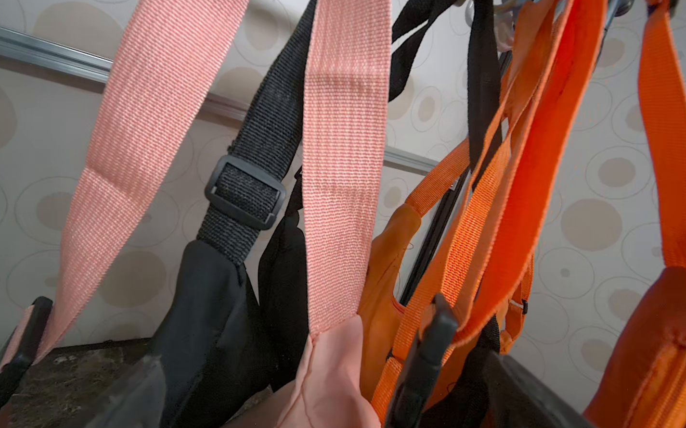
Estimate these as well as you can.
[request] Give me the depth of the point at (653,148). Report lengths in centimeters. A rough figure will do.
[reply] 18
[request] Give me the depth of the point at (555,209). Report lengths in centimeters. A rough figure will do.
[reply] 79
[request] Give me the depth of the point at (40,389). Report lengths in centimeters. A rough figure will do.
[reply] 44
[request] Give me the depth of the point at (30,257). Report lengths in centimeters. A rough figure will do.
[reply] 45
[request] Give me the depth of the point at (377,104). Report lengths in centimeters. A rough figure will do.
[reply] 14
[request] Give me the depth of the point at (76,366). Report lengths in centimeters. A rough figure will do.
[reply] 49
